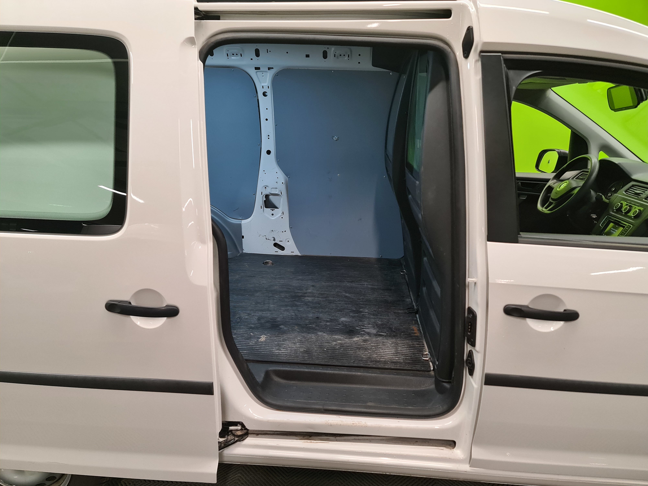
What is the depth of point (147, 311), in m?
1.177
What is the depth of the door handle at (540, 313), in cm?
124.2
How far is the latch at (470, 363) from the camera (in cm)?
136.5
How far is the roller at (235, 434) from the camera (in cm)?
144.6
